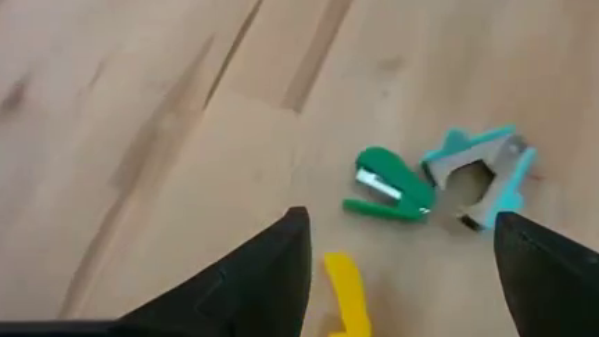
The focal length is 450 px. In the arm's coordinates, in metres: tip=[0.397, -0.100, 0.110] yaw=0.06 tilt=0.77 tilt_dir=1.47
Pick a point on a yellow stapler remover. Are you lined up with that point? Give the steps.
Yellow stapler remover: pixel (343, 312)
Where the gripper would land if it went straight down: (350, 285)
Gap right in the picture ≈ -0.003 m
Gap up in the picture ≈ -0.012 m
Picture right, in the arm's axes = (cos(yaw), sin(yaw)) = (cos(0.06), sin(0.06)) = (0.998, 0.060)
Picture up, in the arm's axes = (-sin(yaw), cos(yaw)) = (-0.060, 0.998)
Move = gap right * picture right + gap up * picture up = -0.003 * (0.998, 0.060) + (-0.012) * (-0.060, 0.998) = (-0.002, -0.012) m
Target = tip + move = (0.397, -0.100) + (-0.002, -0.012) = (0.395, -0.112) m
Distance to move = sqrt((-0.002)^2 + (-0.012)^2) = 0.012 m
Lined up (within 0.02 m)? 0.012 < 0.02, so yes
